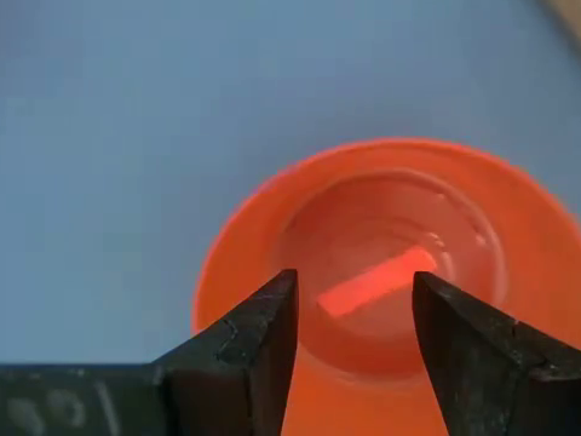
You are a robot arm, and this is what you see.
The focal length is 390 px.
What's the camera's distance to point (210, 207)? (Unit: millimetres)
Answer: 138 mm
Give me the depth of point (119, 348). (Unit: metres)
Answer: 0.156 m
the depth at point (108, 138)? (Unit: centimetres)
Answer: 13.7 cm
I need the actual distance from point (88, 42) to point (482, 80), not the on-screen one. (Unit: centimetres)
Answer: 12.5 cm
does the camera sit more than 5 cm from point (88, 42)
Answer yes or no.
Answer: yes
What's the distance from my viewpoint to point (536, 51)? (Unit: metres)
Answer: 0.111 m
